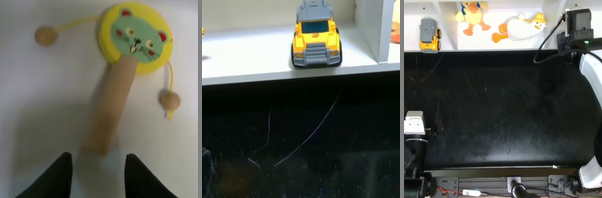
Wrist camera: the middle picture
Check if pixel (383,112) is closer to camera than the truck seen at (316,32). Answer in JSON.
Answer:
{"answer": false}
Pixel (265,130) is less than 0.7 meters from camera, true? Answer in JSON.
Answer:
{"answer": true}
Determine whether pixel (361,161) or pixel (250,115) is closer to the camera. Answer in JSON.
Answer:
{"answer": "pixel (361,161)"}
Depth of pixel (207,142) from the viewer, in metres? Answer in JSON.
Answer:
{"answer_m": 0.345}
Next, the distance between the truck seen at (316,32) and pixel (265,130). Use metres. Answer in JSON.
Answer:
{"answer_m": 0.166}
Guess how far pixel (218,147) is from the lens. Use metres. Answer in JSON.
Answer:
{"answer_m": 0.332}
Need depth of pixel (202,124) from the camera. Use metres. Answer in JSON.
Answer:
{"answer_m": 0.381}
